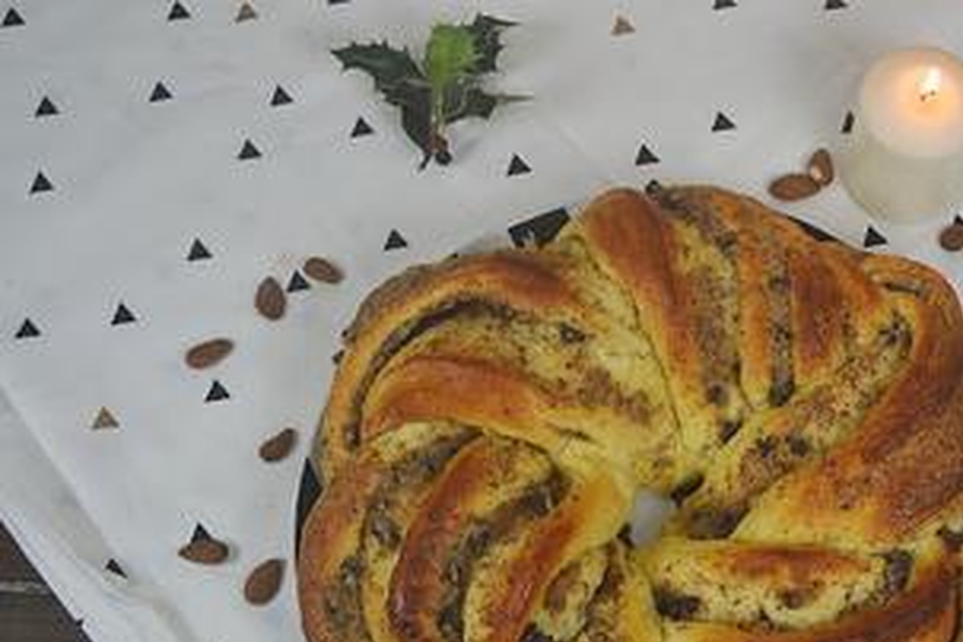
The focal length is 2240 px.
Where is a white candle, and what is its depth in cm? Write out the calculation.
Position in the image: (913, 135)
Edge pixels: (891, 220), (935, 49)
Apparent span = √((935 - 891)² + (220 - 49)²) = 177 px
True span ≈ 7.9 cm
Distance from the camera = focal length · true span / apparent span = 2240 · 7.9 / 177 = 100.0 cm
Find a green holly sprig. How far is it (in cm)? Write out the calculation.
Position in the image: (437, 81)
Edge pixels: (376, 90), (497, 65)
Apparent span = √((497 - 376)² + (90 - 65)²) = 124 px
True span ≈ 5.6 cm
Distance from the camera = focal length · true span / apparent span = 2240 · 5.6 / 124 = 101.2 cm
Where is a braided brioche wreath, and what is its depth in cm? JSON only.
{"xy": [745, 570], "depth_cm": 87.6}
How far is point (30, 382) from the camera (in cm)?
101.5
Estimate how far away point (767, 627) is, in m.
0.880
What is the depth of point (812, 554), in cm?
87.7
